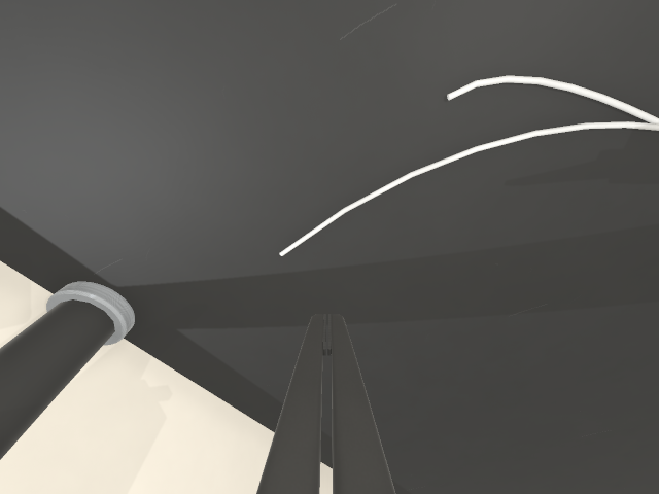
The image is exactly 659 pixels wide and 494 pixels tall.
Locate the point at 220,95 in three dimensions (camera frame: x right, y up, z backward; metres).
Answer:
(-0.092, 0.129, -0.230)

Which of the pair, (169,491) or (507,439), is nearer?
(169,491)

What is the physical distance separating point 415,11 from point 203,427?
577 mm

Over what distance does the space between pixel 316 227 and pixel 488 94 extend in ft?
0.63

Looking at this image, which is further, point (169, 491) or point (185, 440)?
point (185, 440)

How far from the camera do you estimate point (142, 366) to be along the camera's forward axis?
40.5 centimetres

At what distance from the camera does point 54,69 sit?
0.22m

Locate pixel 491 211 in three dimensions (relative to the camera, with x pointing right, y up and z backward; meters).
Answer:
(0.167, 0.037, -0.279)

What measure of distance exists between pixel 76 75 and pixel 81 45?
0.078 ft

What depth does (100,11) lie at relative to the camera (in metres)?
0.20

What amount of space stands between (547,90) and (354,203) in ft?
0.61

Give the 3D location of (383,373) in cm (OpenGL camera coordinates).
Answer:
(8.0, -18.8, -40.4)

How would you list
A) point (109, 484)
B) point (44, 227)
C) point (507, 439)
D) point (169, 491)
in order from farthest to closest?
point (507, 439)
point (169, 491)
point (109, 484)
point (44, 227)

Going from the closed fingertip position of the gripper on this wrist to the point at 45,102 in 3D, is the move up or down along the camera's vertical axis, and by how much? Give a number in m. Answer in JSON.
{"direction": "up", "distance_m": 0.161}

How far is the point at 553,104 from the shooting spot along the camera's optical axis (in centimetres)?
23.2

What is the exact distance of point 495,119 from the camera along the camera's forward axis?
0.24 m

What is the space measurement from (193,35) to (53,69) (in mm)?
122

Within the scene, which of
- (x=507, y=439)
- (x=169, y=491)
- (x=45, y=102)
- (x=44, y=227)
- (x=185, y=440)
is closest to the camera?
(x=45, y=102)

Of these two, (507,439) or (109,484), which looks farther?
(507,439)

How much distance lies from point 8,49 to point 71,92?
0.05m

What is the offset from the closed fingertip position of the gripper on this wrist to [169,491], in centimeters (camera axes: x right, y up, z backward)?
(-20.6, -28.0, -21.0)

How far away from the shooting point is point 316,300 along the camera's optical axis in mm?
337

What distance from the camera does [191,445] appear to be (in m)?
0.40

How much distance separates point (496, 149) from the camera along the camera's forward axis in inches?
9.84

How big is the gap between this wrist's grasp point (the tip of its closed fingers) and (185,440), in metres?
0.41

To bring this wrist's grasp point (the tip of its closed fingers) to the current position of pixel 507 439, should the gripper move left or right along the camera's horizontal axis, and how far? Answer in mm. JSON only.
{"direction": "right", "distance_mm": 323}

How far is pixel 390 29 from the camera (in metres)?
0.21
